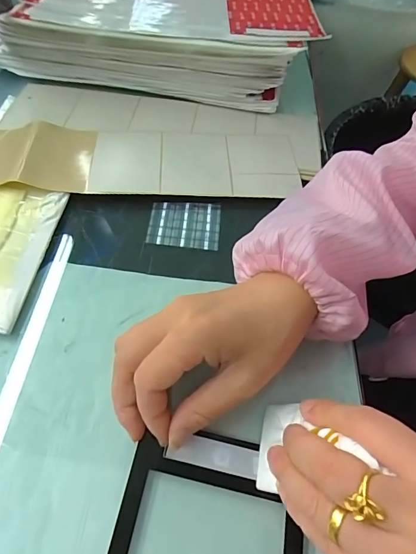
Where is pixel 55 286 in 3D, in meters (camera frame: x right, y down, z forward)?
(-0.121, 0.007, 0.303)

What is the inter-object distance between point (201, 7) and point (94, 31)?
0.757 feet

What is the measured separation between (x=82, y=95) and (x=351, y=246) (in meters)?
0.360

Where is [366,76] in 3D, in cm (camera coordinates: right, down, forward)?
(57.9, -73.3, 139.9)

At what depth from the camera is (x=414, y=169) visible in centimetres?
32.3

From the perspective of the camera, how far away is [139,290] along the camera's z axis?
308 millimetres

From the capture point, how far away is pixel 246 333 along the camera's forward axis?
21.8cm

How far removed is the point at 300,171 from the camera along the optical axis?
0.381 m

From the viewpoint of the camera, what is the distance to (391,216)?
28.7cm

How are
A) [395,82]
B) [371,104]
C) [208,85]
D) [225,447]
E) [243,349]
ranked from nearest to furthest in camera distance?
[243,349] → [225,447] → [208,85] → [371,104] → [395,82]

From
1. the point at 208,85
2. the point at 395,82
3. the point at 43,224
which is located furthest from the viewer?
the point at 395,82

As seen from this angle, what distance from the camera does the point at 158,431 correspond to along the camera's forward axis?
0.227 metres

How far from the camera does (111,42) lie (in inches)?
14.91

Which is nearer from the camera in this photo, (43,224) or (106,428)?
(106,428)

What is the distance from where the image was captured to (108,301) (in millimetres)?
303

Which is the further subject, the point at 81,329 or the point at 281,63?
the point at 281,63

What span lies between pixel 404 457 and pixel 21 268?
0.275 meters

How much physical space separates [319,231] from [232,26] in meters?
0.300

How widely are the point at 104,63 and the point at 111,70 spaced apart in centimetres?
1.1

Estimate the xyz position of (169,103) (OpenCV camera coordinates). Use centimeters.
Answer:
(-4.5, -20.1, 43.4)

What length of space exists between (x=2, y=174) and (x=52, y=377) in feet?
0.674

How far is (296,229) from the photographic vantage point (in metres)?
0.239

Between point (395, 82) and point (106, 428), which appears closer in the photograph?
point (106, 428)
